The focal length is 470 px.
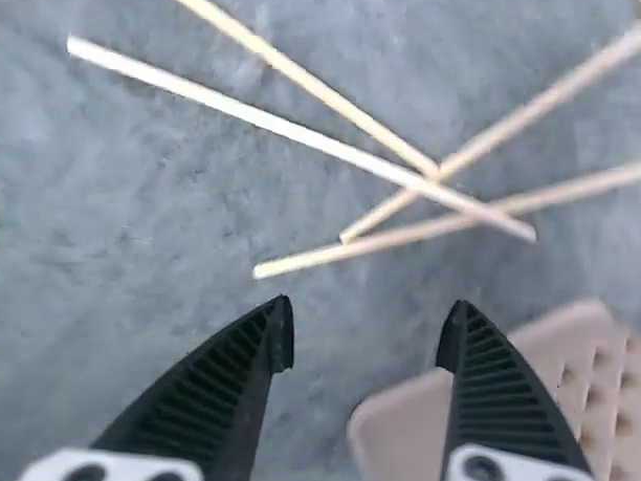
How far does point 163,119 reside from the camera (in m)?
0.184

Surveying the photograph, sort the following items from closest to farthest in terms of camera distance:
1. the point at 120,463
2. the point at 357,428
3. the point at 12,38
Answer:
1. the point at 120,463
2. the point at 12,38
3. the point at 357,428

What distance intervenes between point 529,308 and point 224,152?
0.173m

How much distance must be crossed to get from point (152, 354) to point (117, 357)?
0.047 ft

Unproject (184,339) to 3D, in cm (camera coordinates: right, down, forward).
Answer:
(-6.0, 4.4, 21.2)

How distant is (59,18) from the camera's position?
6.55 inches

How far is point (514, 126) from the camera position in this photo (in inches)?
8.53

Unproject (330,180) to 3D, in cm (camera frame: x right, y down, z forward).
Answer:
(0.4, -2.6, 20.3)

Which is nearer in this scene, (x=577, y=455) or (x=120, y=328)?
(x=577, y=455)

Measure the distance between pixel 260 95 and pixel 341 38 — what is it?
4.0cm

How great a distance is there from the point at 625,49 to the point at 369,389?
0.202m

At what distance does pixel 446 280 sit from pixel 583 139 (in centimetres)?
9.3

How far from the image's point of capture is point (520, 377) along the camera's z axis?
9.9 centimetres

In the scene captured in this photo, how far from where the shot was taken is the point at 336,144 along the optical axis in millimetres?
199

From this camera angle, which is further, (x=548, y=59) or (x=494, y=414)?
(x=548, y=59)

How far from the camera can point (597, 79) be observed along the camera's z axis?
220 mm

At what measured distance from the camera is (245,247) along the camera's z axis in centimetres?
20.6

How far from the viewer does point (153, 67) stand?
0.178m

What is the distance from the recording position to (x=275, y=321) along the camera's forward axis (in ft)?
0.395

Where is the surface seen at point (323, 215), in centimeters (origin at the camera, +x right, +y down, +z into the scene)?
(0.1, -1.1, 20.7)

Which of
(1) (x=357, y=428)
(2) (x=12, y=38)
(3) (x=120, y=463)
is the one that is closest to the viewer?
(3) (x=120, y=463)

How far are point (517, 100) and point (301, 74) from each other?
9.9cm

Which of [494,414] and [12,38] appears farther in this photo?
[12,38]
